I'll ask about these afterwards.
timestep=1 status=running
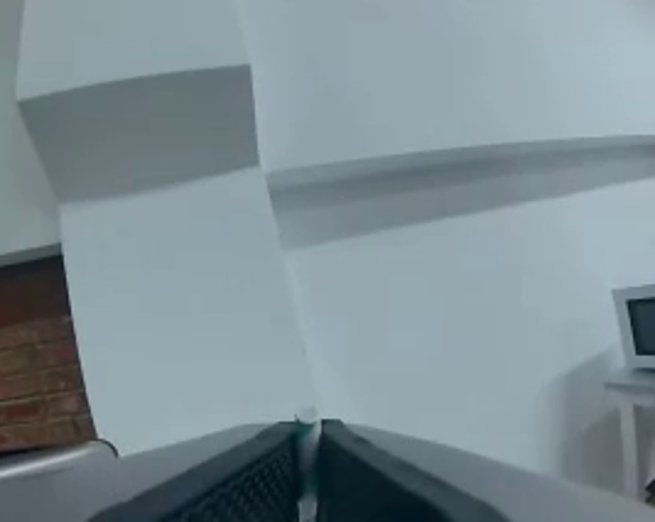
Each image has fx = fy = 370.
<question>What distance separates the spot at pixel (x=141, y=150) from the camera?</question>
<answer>about 0.580 m</answer>
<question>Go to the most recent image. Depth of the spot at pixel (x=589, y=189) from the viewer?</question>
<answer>about 1.190 m</answer>
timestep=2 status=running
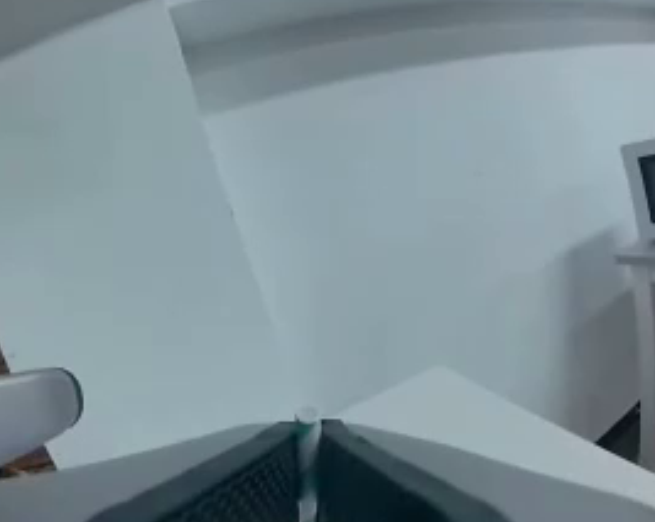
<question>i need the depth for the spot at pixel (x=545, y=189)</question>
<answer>about 0.879 m</answer>
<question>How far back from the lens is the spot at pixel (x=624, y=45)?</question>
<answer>about 0.991 m</answer>
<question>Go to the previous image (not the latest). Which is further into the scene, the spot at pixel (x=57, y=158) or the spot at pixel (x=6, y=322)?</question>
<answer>the spot at pixel (x=6, y=322)</answer>
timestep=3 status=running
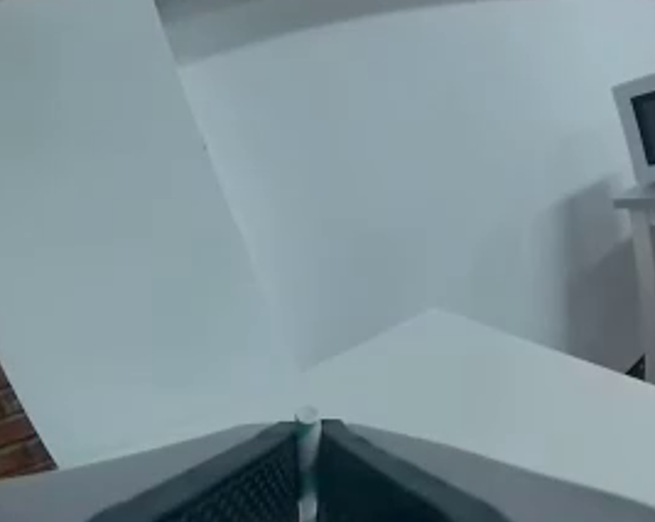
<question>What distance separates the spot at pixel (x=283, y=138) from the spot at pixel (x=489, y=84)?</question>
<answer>about 0.517 m</answer>
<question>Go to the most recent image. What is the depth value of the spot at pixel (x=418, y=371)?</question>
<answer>about 0.431 m</answer>
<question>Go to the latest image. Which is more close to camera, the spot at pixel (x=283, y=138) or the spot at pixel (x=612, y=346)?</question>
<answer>the spot at pixel (x=283, y=138)</answer>
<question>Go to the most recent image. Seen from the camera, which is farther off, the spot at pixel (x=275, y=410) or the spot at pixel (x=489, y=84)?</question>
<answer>the spot at pixel (x=489, y=84)</answer>
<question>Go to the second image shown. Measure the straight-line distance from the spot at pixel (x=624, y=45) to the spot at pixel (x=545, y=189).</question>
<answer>about 0.755 m</answer>
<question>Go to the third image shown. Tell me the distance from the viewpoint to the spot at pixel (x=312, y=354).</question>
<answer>about 0.720 m</answer>
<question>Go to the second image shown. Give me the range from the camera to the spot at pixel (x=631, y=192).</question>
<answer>about 0.732 m</answer>
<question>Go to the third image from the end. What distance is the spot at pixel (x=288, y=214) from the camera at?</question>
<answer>about 0.868 m</answer>
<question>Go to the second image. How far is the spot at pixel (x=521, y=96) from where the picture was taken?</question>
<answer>about 0.847 m</answer>
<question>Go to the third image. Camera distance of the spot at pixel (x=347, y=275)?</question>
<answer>about 0.723 m</answer>
